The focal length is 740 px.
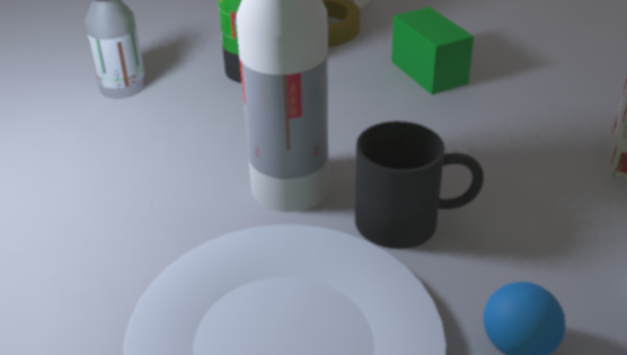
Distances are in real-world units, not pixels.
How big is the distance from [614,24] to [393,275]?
0.56m

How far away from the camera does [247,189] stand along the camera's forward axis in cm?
72.5

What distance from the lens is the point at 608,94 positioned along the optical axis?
84.8 centimetres

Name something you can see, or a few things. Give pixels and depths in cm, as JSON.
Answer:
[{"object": "plate", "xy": [284, 329], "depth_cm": 58.3}, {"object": "ball", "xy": [524, 321], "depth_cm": 53.0}, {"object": "bottle", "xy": [283, 61], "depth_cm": 59.8}, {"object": "mug", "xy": [406, 194], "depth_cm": 61.9}]

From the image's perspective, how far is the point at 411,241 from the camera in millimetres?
654

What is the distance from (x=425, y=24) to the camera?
0.86 meters

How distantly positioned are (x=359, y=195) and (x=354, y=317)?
0.11 m

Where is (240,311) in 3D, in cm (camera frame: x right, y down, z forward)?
(-5.9, 10.8, 59.8)

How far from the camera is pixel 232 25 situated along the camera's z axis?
32.99 inches

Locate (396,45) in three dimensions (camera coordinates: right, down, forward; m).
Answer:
(0.099, -0.159, 0.892)

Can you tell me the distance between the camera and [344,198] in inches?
28.05

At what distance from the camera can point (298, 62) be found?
23.67 inches

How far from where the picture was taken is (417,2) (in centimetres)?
104.6

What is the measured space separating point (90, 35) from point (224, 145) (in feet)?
0.68
